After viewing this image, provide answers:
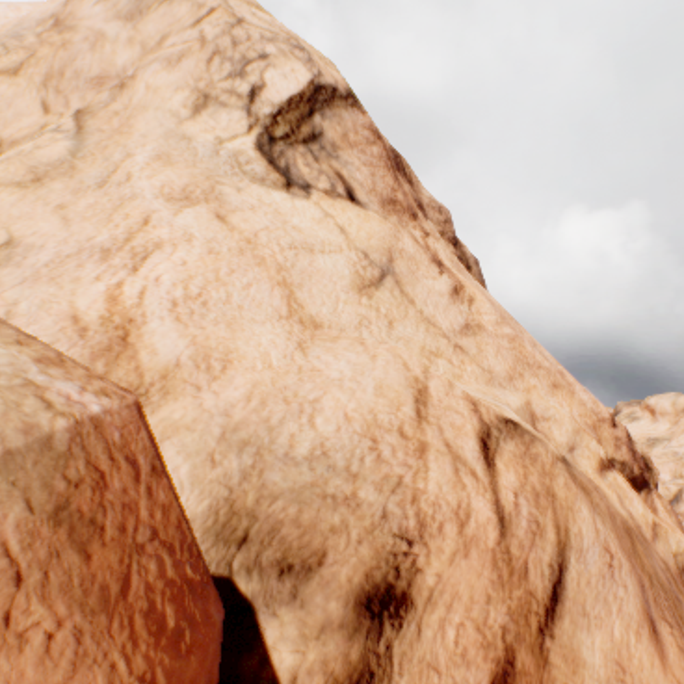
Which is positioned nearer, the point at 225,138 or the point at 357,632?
the point at 357,632

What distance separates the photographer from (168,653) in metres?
2.69

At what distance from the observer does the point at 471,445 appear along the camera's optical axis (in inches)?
207

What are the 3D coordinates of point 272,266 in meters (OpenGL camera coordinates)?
(-0.69, 0.80, -6.55)

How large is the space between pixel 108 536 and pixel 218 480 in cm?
185

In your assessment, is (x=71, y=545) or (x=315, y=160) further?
(x=315, y=160)

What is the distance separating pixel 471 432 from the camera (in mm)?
5344

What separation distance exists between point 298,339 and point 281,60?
19.3ft

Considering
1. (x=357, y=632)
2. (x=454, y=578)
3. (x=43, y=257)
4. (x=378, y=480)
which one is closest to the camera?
(x=357, y=632)

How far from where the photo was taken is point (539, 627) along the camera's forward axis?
14.9 feet

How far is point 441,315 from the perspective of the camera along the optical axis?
25.4 ft

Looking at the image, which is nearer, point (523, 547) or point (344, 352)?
point (523, 547)

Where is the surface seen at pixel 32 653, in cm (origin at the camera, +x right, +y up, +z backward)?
(-109, -113, -238)

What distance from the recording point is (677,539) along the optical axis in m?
7.21

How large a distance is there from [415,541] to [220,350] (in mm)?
2253

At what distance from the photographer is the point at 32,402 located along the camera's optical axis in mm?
2758

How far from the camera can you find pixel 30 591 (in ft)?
7.96

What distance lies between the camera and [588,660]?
180 inches

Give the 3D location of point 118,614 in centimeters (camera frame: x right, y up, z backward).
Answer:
(-87, -110, -259)

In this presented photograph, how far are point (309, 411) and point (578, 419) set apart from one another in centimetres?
465

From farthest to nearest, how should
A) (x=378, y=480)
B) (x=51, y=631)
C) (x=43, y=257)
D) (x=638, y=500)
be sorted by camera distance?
(x=638, y=500), (x=43, y=257), (x=378, y=480), (x=51, y=631)

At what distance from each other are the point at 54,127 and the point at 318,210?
3.48m

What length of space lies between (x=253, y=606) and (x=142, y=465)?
1373 mm
